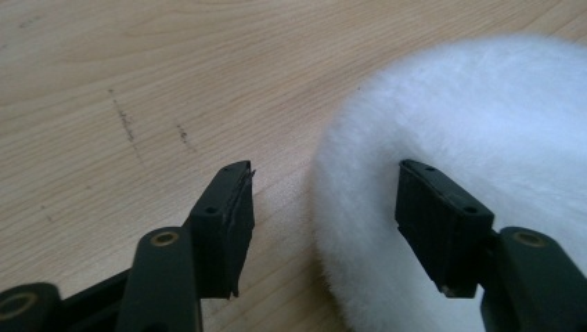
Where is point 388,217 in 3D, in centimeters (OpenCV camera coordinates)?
(3.5, 1.9, 10.8)

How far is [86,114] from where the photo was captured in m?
0.137

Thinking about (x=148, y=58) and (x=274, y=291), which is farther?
(x=148, y=58)

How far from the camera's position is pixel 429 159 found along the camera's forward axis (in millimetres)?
125

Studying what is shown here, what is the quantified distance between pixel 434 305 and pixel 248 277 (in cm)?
6.8

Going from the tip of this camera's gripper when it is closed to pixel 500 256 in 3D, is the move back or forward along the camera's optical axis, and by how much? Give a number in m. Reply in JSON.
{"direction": "back", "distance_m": 0.051}

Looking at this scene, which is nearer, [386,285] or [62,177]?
[386,285]

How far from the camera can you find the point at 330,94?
0.146 m

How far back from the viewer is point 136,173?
0.429ft

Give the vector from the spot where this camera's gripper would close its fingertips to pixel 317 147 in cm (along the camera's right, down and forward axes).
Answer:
(0.1, -1.5, 2.6)

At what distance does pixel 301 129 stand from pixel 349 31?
63 millimetres

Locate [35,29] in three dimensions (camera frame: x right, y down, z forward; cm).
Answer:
(-12.8, -6.8, 14.8)

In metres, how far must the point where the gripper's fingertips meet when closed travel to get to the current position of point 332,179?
0.023

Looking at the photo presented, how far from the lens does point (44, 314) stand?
0.163 ft

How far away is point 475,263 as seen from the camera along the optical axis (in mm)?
70

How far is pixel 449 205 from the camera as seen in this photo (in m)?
0.072

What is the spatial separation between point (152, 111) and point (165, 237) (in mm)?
90

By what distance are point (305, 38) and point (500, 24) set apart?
11.0 cm

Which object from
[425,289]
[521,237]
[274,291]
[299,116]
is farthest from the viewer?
[299,116]

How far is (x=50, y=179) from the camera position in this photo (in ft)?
0.420

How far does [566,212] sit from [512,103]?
57 mm

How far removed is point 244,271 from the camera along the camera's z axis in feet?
0.400

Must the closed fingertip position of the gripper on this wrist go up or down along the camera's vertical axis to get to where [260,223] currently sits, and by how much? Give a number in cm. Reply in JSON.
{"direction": "down", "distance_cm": 1.8}

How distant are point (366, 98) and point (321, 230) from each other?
0.221ft

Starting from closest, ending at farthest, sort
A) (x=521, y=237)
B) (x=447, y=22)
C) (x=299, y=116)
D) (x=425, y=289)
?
1. (x=521, y=237)
2. (x=425, y=289)
3. (x=299, y=116)
4. (x=447, y=22)

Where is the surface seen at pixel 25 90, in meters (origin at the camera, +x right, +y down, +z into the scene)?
(-0.125, -0.035, 0.139)

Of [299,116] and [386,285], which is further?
[299,116]
